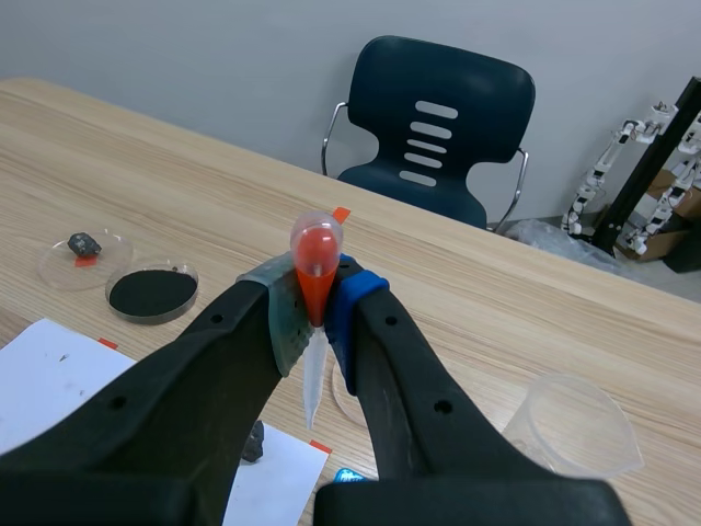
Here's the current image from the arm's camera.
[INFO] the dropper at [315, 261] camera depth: 10 centimeters
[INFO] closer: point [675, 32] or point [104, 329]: point [104, 329]
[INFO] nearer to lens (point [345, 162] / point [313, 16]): point [313, 16]
